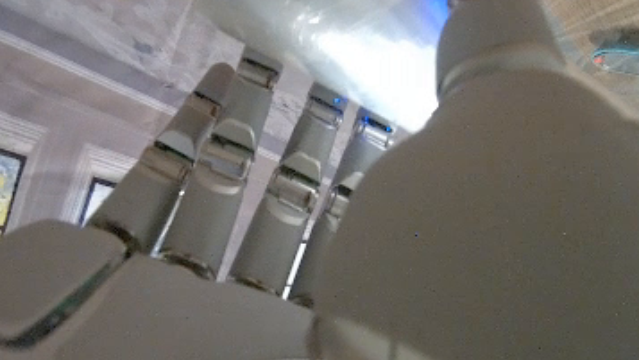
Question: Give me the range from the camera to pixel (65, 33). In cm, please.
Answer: Pixel (65, 33) sits about 36.9 centimeters away.

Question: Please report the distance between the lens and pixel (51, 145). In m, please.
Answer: Around 0.372 meters.

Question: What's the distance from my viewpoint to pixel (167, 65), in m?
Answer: Around 0.439 meters.

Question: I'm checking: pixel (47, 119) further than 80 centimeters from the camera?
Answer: No.

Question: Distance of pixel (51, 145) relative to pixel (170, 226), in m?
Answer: Somewhere around 0.355 meters.

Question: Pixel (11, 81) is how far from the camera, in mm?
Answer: The camera is 344 millimeters from pixel (11, 81).

